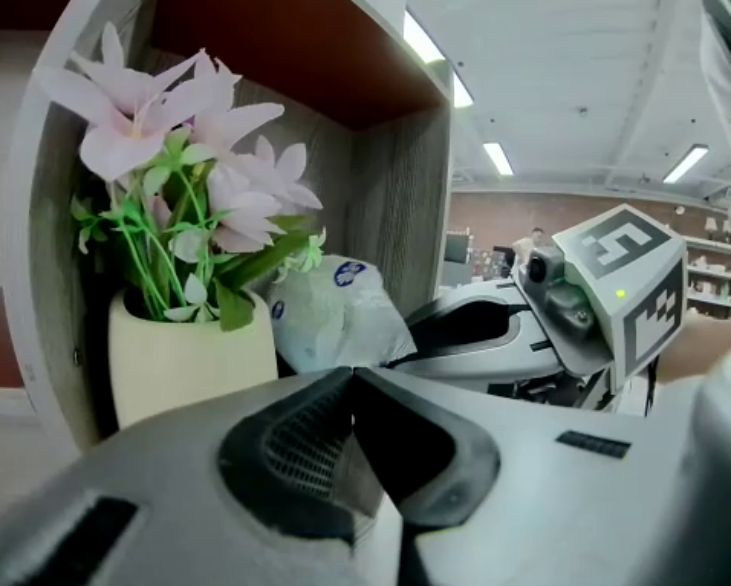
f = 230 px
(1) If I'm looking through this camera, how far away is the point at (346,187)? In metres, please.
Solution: 0.262m
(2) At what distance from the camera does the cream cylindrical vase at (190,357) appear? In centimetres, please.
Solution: 8.6cm
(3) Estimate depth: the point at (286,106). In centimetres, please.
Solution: 17.8cm
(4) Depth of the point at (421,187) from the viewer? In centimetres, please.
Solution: 20.5cm
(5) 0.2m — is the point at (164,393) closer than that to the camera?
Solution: yes
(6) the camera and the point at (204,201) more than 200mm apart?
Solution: no
